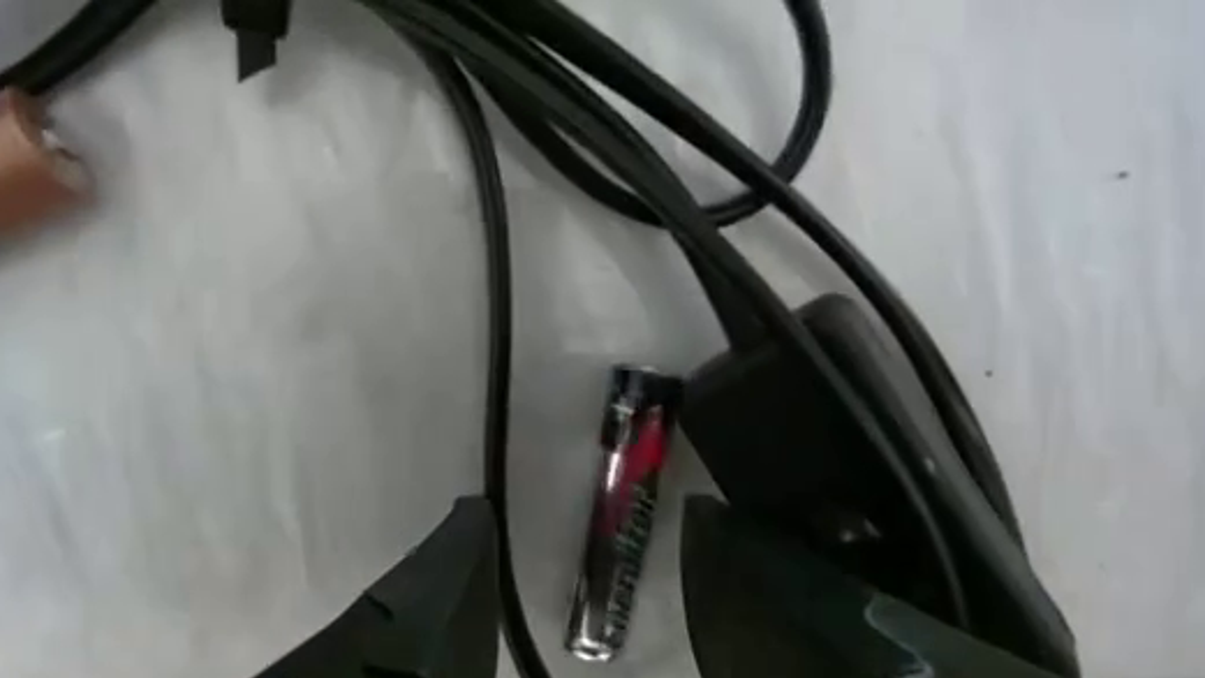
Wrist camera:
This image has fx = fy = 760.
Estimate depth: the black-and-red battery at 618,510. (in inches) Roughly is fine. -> About 5 in
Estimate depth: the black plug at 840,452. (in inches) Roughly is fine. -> About 4 in
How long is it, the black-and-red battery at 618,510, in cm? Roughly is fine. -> About 5 cm
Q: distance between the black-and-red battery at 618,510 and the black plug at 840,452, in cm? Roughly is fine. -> About 3 cm
